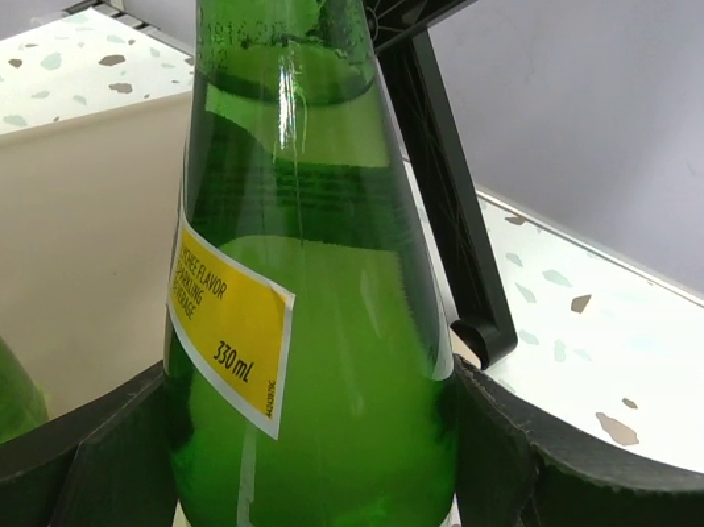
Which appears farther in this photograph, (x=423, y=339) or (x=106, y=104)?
(x=106, y=104)

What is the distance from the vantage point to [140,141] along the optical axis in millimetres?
287

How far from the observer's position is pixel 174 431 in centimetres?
10.7

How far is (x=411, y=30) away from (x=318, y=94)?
135 millimetres

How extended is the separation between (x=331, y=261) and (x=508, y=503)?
0.053m

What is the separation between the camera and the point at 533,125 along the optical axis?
34.7 centimetres

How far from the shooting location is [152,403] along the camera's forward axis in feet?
0.357

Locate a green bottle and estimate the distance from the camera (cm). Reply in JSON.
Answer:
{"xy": [301, 289], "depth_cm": 8.4}

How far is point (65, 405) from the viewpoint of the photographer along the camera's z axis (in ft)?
0.608

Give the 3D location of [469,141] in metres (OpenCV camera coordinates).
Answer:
(0.086, -0.089, 0.378)

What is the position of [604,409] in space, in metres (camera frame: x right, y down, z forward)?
(0.120, 0.070, 0.242)

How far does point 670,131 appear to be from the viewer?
11.89 inches

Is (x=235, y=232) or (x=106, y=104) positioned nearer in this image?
(x=235, y=232)

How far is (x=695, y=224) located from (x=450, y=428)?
0.295m

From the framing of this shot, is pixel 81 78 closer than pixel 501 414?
No

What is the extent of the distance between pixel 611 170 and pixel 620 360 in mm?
135

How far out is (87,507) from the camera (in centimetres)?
8.1

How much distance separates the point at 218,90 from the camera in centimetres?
8.4
